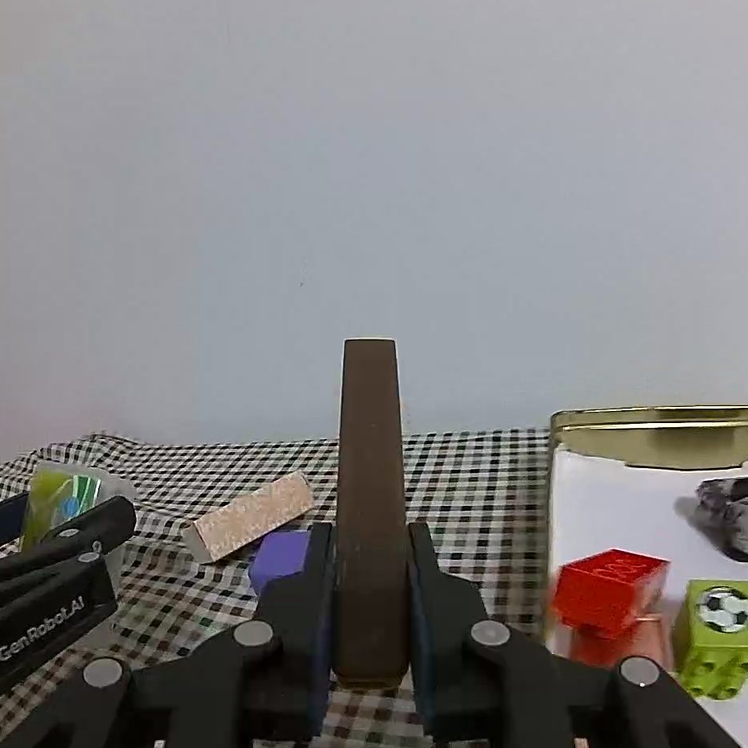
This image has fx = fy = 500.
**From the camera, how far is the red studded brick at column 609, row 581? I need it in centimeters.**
15.0 cm

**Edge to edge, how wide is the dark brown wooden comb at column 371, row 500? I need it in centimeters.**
1.6 cm

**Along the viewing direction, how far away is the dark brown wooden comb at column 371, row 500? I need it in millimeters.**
116 mm

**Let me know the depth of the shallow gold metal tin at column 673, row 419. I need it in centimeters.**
28.1 cm

